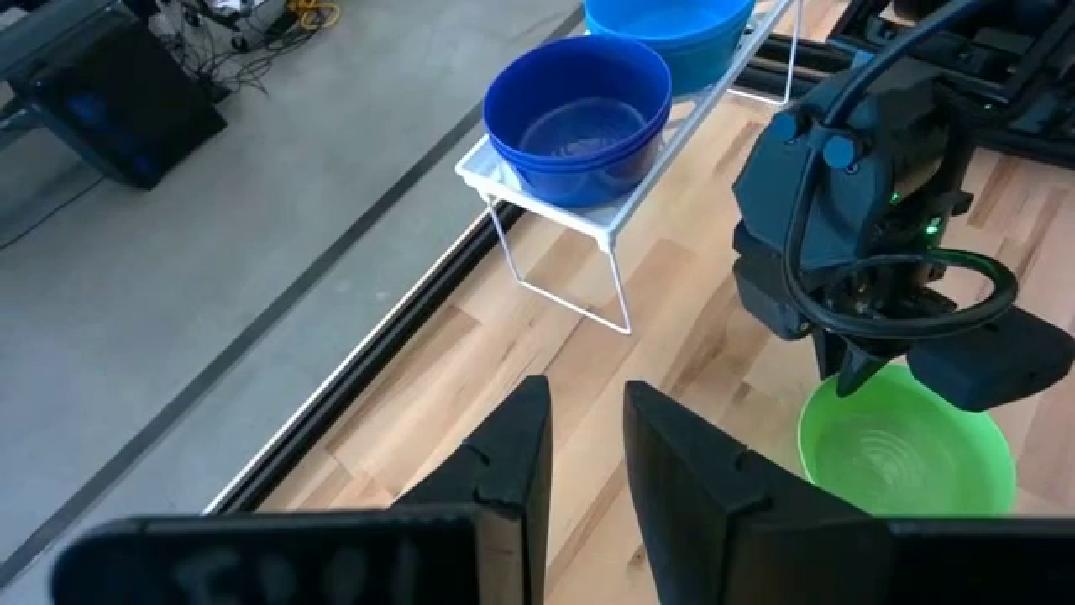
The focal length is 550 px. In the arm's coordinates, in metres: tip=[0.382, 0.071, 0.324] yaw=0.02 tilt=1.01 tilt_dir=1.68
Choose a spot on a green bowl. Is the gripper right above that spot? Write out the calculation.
Green bowl: pixel (899, 444)
Spot straight below the gripper: below the picture
Offset right in the picture ≈ 0.199 m
Offset up in the picture ≈ 0.102 m
Picture right, in the arm's axes = (cos(yaw), sin(yaw)) = (cos(0.02), sin(0.02)) = (1.000, 0.020)
Picture up, in the arm's axes = (-sin(yaw), cos(yaw)) = (-0.020, 1.000)
Move = offset right * picture right + offset up * picture up = 0.199 * (1.000, 0.020) + 0.102 * (-0.020, 1.000) = (0.197, 0.106) m
Target = tip + move = (0.382, 0.071) + (0.197, 0.106) = (0.579, 0.177) m
Distance to move = sqrt(0.197^2 + 0.106^2) = 0.224 m
Lined up (within 0.02 m)? 0.224 >= 0.02, so no
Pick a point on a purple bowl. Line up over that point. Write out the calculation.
Purple bowl: pixel (580, 108)
Spot straight below the gripper: below the picture
Offset right in the picture ≈ -0.002 m
Offset up in the picture ≈ 0.307 m
Picture right, in the arm's axes = (cos(yaw), sin(yaw)) = (cos(0.02), sin(0.02)) = (1.000, 0.020)
Picture up, in the arm's axes = (-sin(yaw), cos(yaw)) = (-0.020, 1.000)
Move = offset right * picture right + offset up * picture up = -0.002 * (1.000, 0.020) + 0.307 * (-0.020, 1.000) = (-0.008, 0.307) m
Target = tip + move = (0.382, 0.071) + (-0.008, 0.307) = (0.374, 0.378) m
Distance to move = sqrt((-0.008)^2 + 0.307^2) = 0.307 m
Lined up to begin with (within 0.02 m)? 0.307 >= 0.02, so no
